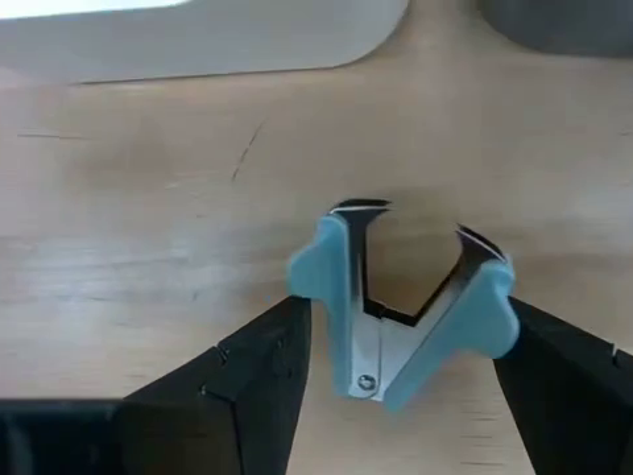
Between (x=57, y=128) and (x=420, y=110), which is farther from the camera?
(x=57, y=128)

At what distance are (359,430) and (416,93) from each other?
0.103 meters

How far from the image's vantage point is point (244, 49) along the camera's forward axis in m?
0.126

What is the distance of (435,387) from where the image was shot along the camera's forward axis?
0.411 ft

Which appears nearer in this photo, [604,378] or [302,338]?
[604,378]

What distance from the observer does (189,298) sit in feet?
0.455

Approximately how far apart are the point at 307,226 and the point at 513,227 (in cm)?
6.0

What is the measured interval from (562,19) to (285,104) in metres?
0.079

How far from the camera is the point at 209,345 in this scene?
0.139 meters

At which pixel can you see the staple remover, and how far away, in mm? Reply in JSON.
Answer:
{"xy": [369, 346], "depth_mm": 102}

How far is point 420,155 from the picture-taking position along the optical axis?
121 millimetres

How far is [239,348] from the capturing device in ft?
0.241

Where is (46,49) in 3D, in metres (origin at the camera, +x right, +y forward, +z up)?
(-0.082, 0.138, 0.057)

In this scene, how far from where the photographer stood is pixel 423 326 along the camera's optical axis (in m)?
0.096

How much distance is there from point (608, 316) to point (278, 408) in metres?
0.097

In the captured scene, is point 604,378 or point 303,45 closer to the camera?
point 604,378

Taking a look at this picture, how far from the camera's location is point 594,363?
63 mm

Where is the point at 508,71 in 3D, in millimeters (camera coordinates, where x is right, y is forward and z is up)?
(53, 114, 46)
